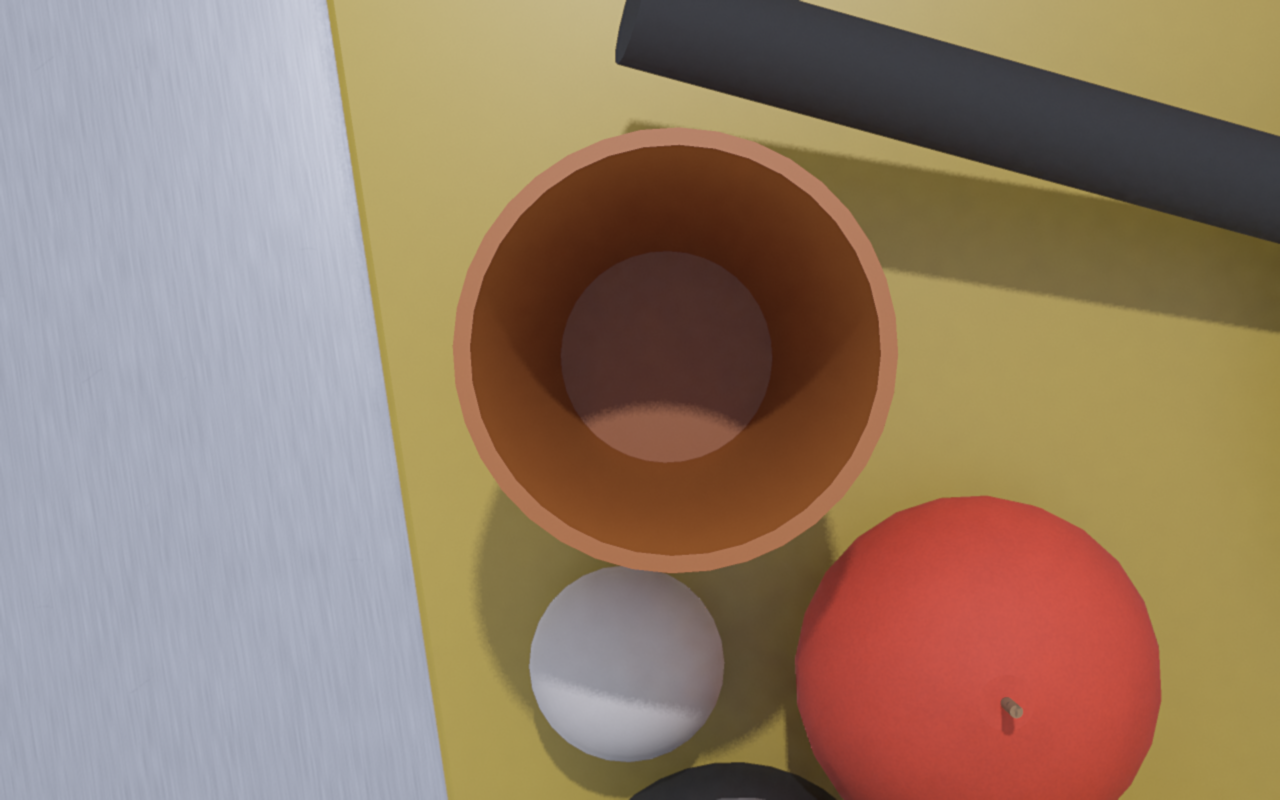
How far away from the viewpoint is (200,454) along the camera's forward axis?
1.092 meters

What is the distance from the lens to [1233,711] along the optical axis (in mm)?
463

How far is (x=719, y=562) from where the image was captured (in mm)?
348

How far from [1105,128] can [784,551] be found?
123 millimetres

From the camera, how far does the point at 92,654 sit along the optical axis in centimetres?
109.3

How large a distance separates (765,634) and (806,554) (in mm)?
21

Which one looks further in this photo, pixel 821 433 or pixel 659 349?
pixel 659 349

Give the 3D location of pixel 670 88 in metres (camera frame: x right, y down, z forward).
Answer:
(0.007, -0.072, 0.461)

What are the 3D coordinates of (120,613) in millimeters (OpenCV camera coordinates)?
(-284, 117, 1093)

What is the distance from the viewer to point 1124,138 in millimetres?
405

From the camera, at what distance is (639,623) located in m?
0.423

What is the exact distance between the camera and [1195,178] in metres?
0.409

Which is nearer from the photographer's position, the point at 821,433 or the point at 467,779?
the point at 821,433

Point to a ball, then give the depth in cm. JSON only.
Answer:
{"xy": [626, 664], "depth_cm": 42.0}

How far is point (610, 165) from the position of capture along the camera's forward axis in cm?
35.6

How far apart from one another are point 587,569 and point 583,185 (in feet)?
0.417

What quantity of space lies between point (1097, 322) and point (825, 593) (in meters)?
0.098

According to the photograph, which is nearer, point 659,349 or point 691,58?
point 691,58
